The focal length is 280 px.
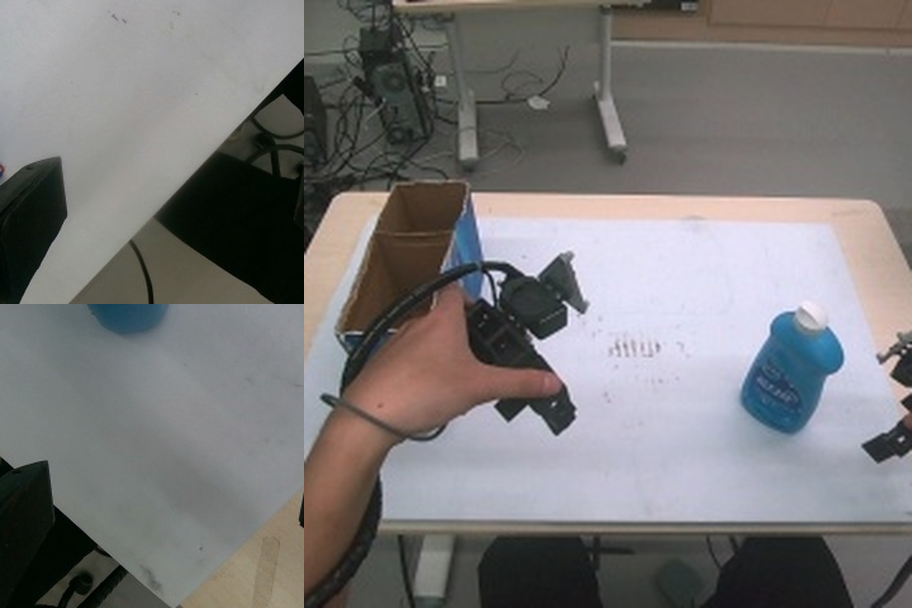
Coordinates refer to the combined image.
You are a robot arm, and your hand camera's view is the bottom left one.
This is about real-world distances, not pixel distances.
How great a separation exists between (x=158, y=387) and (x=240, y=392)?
4.8 cm

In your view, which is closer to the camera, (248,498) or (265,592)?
(248,498)

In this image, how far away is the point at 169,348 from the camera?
0.16 meters

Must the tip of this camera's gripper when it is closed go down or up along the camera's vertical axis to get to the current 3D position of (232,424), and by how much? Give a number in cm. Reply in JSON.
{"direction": "up", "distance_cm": 2.5}

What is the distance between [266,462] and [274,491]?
19 millimetres

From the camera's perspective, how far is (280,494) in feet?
0.55

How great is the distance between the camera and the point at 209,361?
16.1 centimetres

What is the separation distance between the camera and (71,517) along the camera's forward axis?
0.18 meters

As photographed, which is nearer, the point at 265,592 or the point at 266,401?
the point at 266,401

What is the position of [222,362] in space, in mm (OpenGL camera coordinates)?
(41, 54, -161)

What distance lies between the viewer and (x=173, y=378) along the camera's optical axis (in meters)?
0.16

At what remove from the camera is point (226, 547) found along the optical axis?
17.3 centimetres

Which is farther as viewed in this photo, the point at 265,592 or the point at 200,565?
the point at 265,592

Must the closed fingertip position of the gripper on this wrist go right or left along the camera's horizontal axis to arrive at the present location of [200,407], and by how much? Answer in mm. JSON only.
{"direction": "right", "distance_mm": 21}

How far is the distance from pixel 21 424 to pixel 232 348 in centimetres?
13.9

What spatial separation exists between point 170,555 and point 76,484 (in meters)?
0.08

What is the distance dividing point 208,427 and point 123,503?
0.233 ft

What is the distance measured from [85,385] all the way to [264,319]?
11.1cm

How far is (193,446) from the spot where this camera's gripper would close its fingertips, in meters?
0.06

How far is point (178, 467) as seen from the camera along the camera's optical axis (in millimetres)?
170

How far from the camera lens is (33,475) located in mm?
82

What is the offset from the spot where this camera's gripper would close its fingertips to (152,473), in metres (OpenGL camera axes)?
(-0.008, -0.004, -0.060)

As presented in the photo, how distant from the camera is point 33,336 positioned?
0.554 ft

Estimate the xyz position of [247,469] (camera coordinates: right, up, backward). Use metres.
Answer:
(0.058, -0.008, -0.166)

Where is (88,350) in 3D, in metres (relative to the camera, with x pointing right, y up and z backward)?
(-0.039, 0.064, -0.167)
